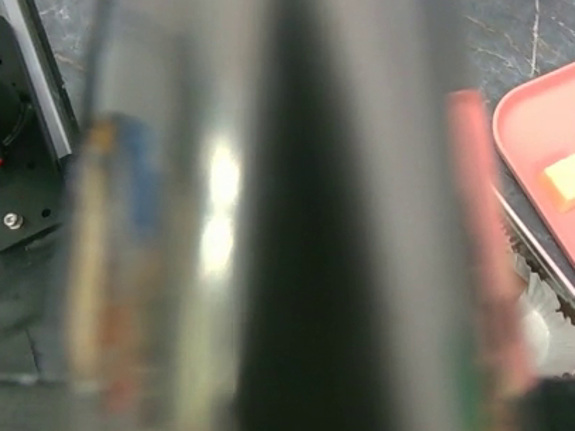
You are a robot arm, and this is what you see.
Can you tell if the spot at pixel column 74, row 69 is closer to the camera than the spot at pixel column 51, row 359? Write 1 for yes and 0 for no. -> 0
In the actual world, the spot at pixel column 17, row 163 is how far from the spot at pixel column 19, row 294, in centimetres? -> 9.0 centimeters
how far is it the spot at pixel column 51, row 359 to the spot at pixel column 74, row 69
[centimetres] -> 21.3 centimeters
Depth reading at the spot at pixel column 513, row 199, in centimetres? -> 32.7 centimeters
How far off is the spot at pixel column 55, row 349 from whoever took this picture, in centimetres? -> 33.8 centimeters
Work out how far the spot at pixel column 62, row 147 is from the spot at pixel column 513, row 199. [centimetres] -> 30.5 centimeters
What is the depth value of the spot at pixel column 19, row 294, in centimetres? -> 35.4 centimeters
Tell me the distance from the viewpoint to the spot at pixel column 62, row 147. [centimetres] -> 39.6 centimeters
